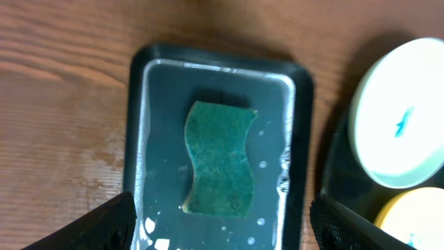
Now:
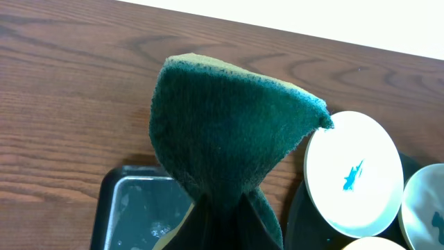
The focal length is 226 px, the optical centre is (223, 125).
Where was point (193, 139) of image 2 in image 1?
moved
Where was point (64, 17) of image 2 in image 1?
out of view
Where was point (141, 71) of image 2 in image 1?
out of view
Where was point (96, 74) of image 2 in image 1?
out of view
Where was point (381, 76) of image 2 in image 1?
out of view
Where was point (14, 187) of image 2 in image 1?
[24, 59]
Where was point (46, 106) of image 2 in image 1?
out of view
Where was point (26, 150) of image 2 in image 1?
[26, 12]
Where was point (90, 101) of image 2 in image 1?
out of view
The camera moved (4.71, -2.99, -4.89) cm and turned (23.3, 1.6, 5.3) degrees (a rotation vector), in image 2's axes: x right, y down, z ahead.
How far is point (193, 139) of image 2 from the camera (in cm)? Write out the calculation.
In image 1: it moved, so can't triangulate
Depth ≈ 8.1 cm
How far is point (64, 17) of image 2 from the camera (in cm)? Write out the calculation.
In image 1: out of view, so can't triangulate
Depth ≈ 37.1 cm
